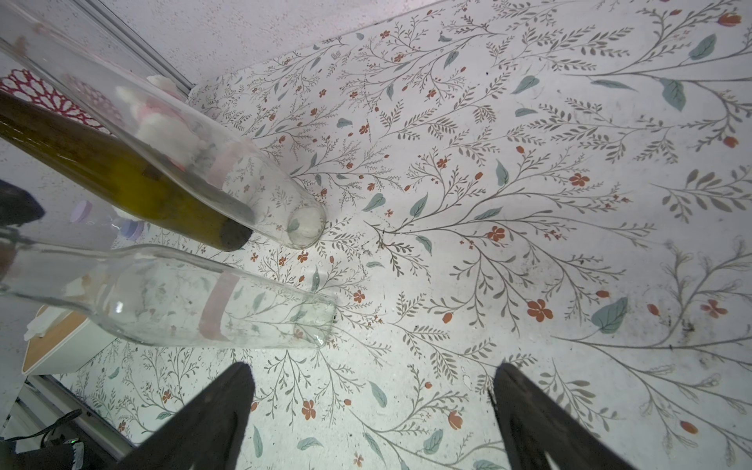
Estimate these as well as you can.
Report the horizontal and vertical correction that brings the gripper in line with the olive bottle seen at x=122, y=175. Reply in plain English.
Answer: The alignment correction needed for the olive bottle seen at x=122, y=175 in the gripper's frame is 27.9 cm to the left and 0.8 cm up.
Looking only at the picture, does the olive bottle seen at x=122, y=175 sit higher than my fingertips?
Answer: Yes.
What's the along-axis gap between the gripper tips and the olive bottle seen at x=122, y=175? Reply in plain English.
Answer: The along-axis distance from the fingertips to the olive bottle seen at x=122, y=175 works out to 22.0 cm.
